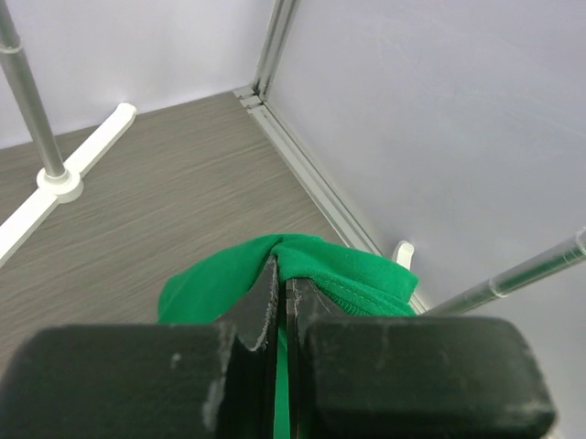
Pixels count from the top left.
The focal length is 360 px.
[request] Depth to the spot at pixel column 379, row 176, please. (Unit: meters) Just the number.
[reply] 0.673
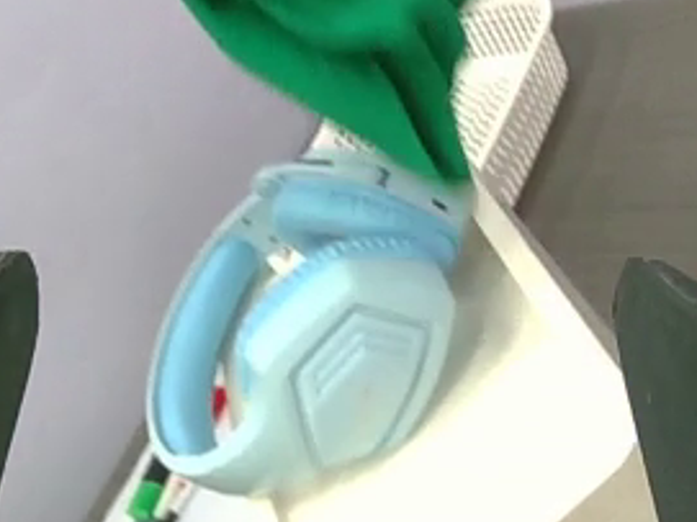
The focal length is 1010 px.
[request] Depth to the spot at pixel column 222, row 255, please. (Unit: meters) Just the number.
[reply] 0.612
